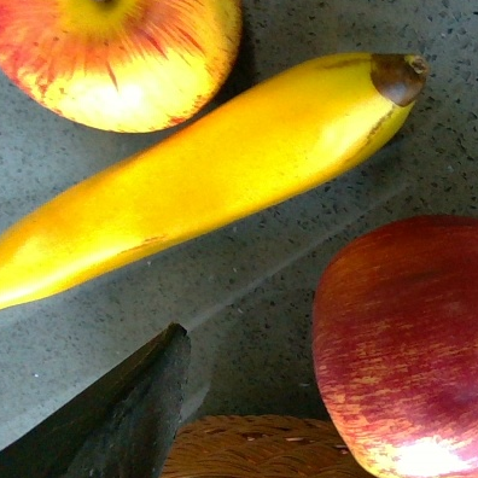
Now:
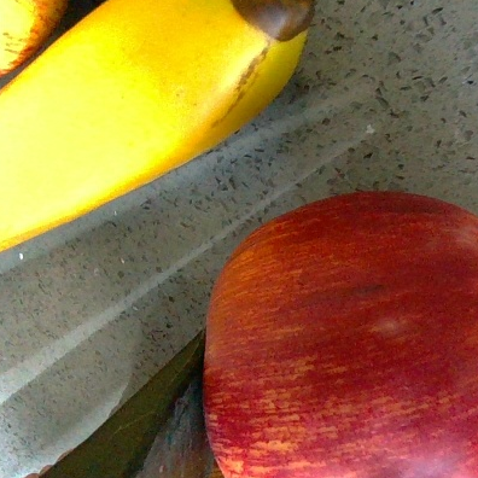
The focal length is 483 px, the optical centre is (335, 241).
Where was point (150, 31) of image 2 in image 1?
[311, 98]
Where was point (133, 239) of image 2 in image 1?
[246, 252]
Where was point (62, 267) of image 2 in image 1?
[182, 274]
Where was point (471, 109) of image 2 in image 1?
out of view
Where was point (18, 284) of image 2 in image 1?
[142, 287]
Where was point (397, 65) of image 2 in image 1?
[474, 122]
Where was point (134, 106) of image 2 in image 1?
[290, 147]
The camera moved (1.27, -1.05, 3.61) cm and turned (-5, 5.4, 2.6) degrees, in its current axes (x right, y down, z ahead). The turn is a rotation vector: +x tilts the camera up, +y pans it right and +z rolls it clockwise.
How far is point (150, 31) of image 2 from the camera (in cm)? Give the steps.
Same point in image 1: (311, 98)
Lens distortion: small
Without the rotation = (311, 98) rotated by (5, -5.4, -2.6) degrees = (256, 51)
Shift in x = 256 - 150 = 106 px
Pixels from centre = 256 - 335 = -79 px
Depth = (focal length * move right - pixels from centre * move ahead) / shift = (483 * 1.27 - (-79) * 3.61) / 106 = (613.41 - (-285.19)) / 106 = 898.6 / 106 = 8.5 cm
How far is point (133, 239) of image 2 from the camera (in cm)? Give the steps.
Same point in image 1: (246, 252)
Lens distortion: small
Without the rotation = (246, 252) rotated by (5, -5.4, -2.6) degrees = (197, 215)
Shift in x = 197 - 133 = 64 px
Pixels from centre = 197 - 335 = -138 px
Depth = (focal length * move right - pixels from centre * move ahead) / shift = (483 * 1.27 - (-138) * 3.61) / 64 = (613.41 - (-498.18)) / 64 = 1111.59 / 64 = 17.4 cm
